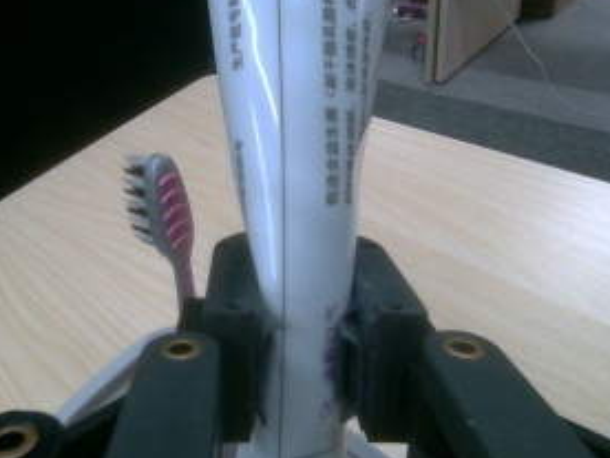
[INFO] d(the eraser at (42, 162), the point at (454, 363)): not in view
[INFO] the point at (434, 290) / the point at (577, 397) distance: 9.2 cm
[INFO] closest to lens, the toothpaste tube or the point at (600, 87): the toothpaste tube
[INFO] Distance (the point at (279, 388), the toothbrush at (162, 211)): 6.4 cm
